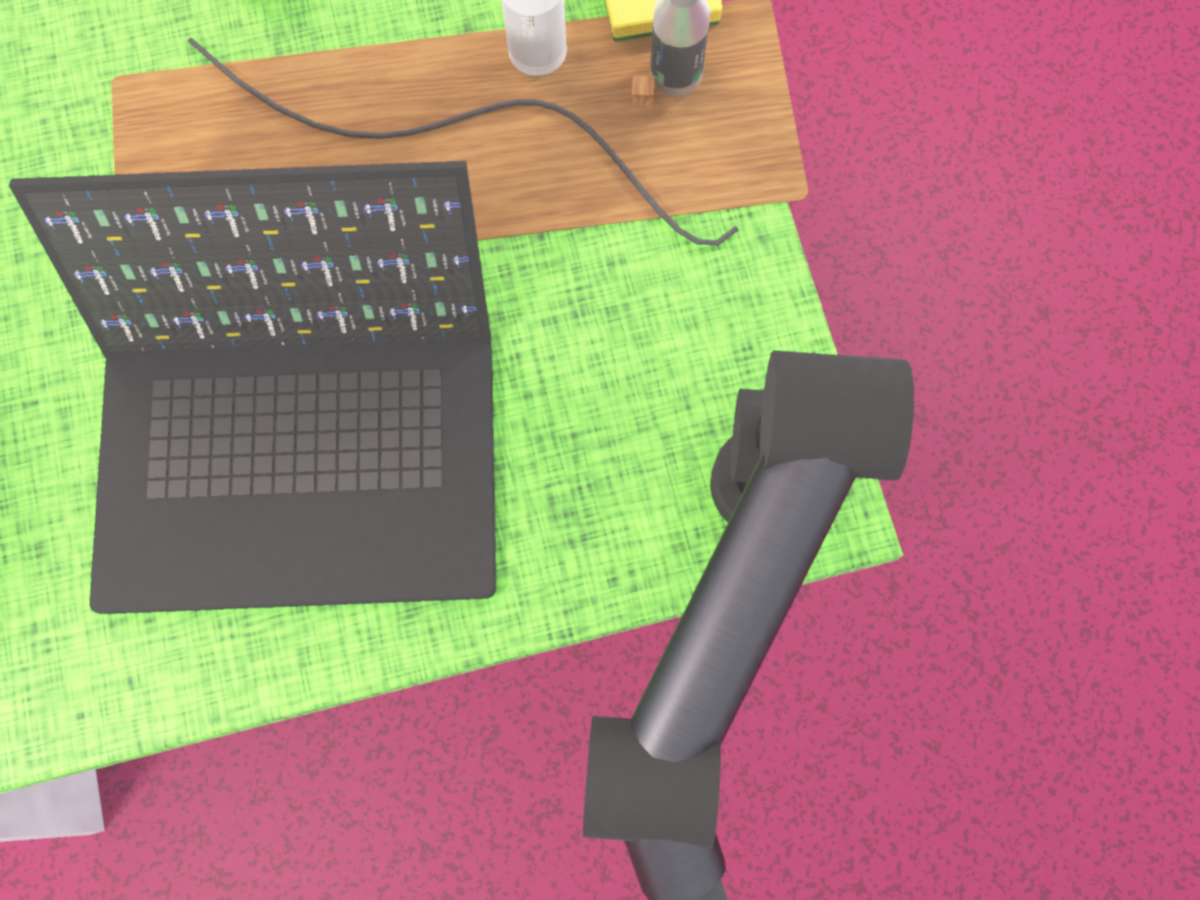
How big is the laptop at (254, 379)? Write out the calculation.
Actual size ≈ 37.5 cm
Edge pixels: (246, 169), (264, 607)
Size in the image = √((264 − 246)² + (607 − 169)²) = 438 px
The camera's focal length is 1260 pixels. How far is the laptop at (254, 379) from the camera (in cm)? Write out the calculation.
Depth = focal length × actual size ÷ size in the image = 1260 × 37.5 ÷ 438 = 107.9 cm
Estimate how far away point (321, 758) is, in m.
1.695
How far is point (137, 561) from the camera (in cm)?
111.1
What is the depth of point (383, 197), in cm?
100.5
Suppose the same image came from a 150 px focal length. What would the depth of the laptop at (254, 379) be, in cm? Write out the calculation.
Depth = focal length × actual size ÷ size in the image = 150 × 37.5 ÷ 438 = 12.8 cm
